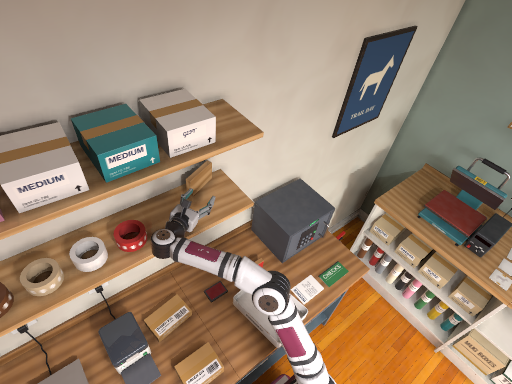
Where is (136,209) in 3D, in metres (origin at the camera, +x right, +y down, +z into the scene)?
(-0.447, 0.065, 1.187)

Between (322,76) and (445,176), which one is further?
(445,176)

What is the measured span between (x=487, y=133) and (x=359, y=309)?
1542 millimetres

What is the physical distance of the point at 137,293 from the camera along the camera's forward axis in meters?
1.539

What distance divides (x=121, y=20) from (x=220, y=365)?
4.112ft

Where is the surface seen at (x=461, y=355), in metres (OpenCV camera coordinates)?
(1.428, 1.136, 2.206)

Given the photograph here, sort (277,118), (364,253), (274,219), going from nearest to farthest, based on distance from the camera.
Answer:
1. (277,118)
2. (274,219)
3. (364,253)

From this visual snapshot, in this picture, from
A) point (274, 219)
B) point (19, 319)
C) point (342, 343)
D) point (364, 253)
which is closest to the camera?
point (19, 319)

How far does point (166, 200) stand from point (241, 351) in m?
0.749

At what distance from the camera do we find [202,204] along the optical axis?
1.237 metres

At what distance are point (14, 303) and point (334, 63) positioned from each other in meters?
1.481

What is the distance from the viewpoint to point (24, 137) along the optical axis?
75.9 cm

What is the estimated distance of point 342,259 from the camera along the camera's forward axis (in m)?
1.798

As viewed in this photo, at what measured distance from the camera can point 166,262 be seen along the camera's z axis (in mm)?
1584

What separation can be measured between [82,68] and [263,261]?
1.172 metres

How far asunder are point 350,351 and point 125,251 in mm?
1911

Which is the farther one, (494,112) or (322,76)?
(494,112)

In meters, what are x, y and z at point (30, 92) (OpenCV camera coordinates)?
(-0.540, -0.238, 0.761)

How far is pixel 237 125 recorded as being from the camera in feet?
3.416

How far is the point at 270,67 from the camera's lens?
1.206 meters

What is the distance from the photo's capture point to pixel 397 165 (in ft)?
8.675

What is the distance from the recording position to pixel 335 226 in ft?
9.768
